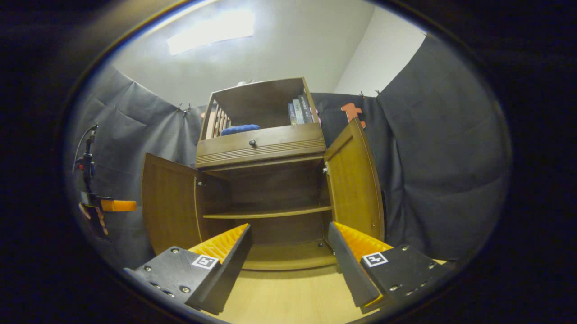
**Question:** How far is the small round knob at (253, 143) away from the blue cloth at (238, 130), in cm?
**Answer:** They're about 13.6 cm apart.

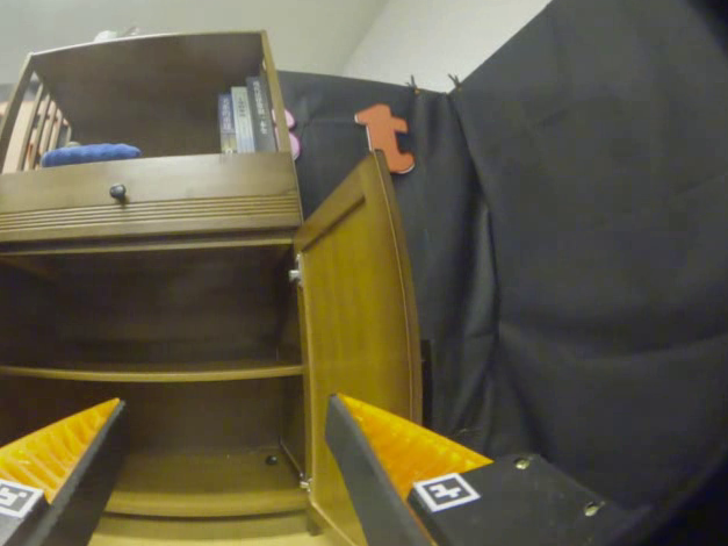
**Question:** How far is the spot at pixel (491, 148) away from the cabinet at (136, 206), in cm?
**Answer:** They're about 115.5 cm apart.

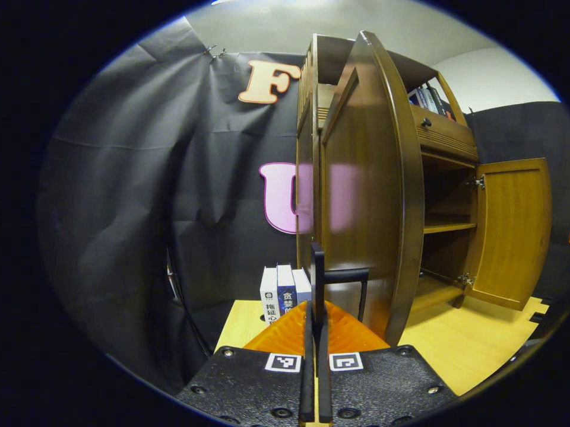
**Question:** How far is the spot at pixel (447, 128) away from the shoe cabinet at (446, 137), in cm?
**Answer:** They're about 4.6 cm apart.

